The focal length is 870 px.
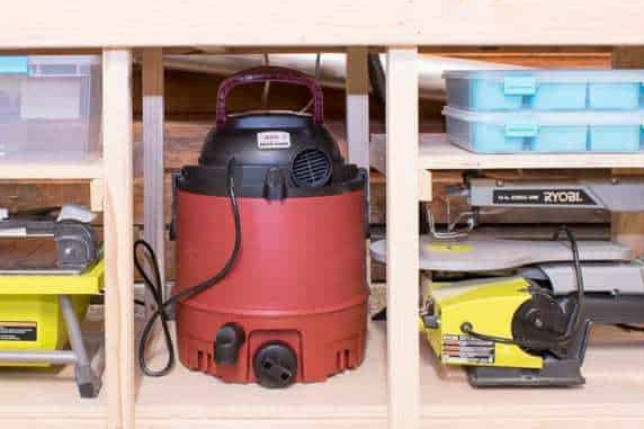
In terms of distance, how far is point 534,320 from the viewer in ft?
3.93

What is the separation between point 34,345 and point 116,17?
47cm

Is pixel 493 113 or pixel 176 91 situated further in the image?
pixel 176 91

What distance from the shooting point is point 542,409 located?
1.12 metres

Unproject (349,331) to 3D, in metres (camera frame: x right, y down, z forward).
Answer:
(0.04, 0.17, 1.24)

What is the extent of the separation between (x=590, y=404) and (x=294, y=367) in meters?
0.38

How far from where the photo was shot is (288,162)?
1185 mm

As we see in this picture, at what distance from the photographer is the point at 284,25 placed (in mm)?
1053

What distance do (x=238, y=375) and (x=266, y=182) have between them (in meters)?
0.27

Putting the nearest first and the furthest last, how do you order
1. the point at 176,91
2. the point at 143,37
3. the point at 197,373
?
the point at 143,37 → the point at 197,373 → the point at 176,91

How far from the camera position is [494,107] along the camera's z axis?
3.83ft

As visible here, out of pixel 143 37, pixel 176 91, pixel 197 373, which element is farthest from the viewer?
pixel 176 91

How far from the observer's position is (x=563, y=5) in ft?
3.57

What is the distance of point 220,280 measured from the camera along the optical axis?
118cm

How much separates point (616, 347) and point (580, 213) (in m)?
0.74

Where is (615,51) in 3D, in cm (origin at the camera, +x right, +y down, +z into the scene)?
(52, -29, 164)

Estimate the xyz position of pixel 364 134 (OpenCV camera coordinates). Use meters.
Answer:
(0.08, -0.15, 1.63)

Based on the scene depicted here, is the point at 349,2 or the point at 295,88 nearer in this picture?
the point at 349,2

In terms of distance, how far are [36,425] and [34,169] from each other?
0.32 m

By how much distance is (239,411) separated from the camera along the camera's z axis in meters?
1.09

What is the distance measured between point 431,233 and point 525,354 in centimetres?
25

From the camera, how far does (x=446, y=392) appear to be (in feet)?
3.88
